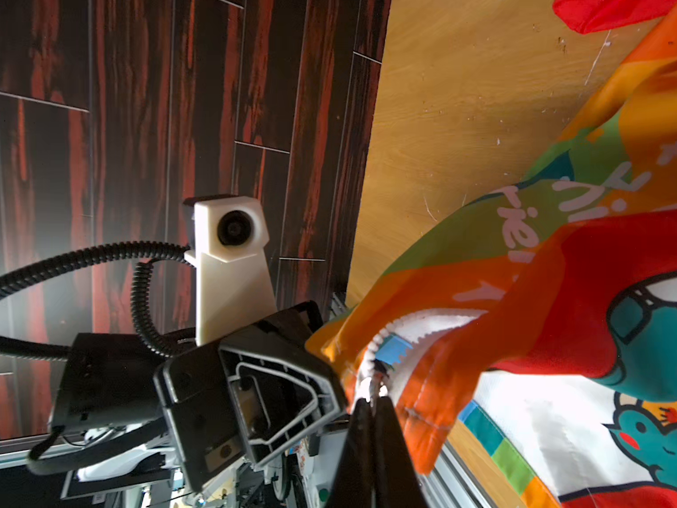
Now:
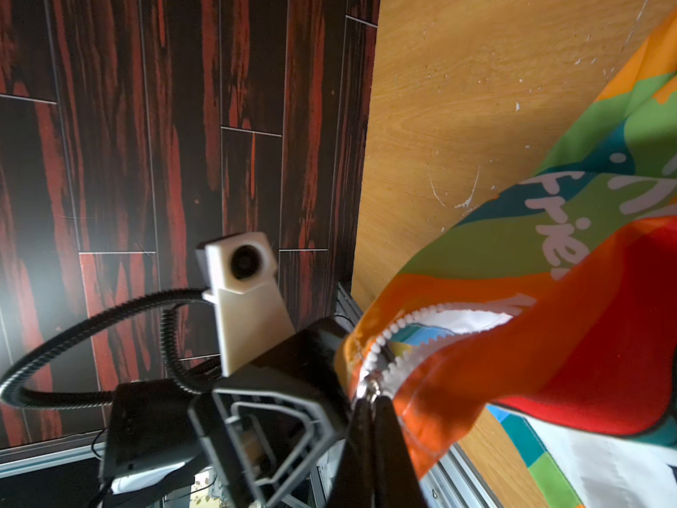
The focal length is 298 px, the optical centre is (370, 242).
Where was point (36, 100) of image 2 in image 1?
[70, 107]
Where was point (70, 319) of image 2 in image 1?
[75, 313]
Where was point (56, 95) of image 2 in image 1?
[88, 104]
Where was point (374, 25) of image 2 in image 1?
[378, 62]
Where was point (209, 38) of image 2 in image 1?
[231, 63]
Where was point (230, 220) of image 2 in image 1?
hidden
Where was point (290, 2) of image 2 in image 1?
[305, 38]
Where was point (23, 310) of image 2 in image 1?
[32, 301]
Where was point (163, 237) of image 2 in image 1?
[172, 239]
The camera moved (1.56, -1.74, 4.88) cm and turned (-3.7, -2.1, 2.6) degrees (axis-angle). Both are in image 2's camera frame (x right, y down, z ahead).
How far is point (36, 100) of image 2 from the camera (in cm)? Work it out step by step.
In image 1: (70, 107)
Lens distortion: small, but non-square pixels can throw off triangulation
Depth ~ 45.2 cm
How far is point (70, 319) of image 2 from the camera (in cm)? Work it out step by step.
In image 1: (75, 313)
Lens distortion: small
With the camera's turn undone = (75, 313) rotated by (3.7, 2.1, -2.6) degrees = (103, 303)
Shift in x = 103 - 70 = 33 px
Pixels from centre = 103 - 370 = -267 px
Depth = (focal length * move right - pixels from centre * move ahead) / shift = (298 * 1.56 - (-267) * 4.88) / 33 = (464.88 - (-1302.96)) / 33 = 1767.84 / 33 = 53.6 cm
